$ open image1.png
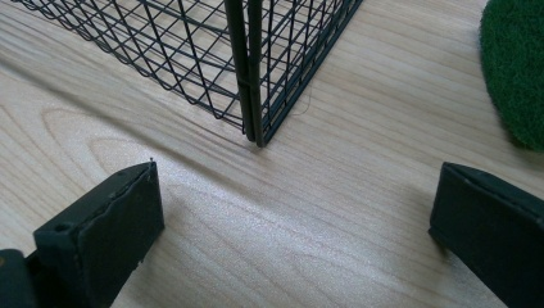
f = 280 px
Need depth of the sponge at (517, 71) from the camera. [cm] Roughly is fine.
10 cm.
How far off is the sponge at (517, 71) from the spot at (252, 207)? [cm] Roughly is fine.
11 cm.
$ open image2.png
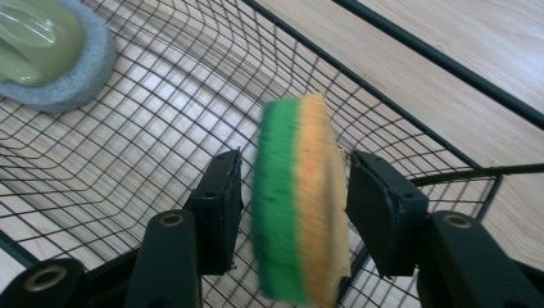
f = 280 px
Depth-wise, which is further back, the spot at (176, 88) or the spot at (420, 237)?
The spot at (176, 88).
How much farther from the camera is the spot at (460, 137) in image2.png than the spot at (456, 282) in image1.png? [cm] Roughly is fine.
12 cm.
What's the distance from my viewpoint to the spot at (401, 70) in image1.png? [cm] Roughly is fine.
13 cm.
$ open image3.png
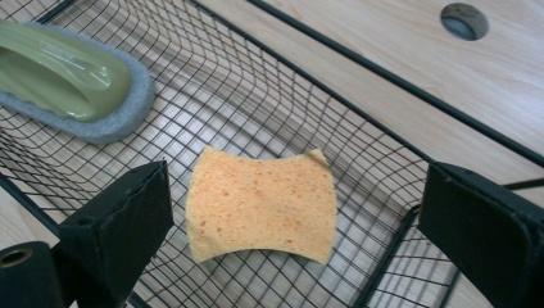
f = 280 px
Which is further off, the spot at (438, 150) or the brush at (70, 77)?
The spot at (438, 150).
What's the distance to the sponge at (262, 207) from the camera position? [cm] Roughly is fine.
19 cm.
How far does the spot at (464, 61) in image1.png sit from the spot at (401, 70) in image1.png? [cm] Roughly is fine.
3 cm.
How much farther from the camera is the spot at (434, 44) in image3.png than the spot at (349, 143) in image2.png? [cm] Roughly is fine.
7 cm.
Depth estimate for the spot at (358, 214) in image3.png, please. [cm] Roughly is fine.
21 cm.
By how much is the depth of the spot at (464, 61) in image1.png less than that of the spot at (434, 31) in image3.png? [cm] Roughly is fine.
15 cm.
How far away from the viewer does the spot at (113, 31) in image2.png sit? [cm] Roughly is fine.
21 cm.
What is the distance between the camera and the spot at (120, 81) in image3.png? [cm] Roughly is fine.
21 cm.
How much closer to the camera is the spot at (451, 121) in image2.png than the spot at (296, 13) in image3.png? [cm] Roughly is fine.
6 cm.
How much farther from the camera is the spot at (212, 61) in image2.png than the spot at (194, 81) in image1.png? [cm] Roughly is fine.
9 cm.
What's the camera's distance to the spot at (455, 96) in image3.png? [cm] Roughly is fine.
25 cm.
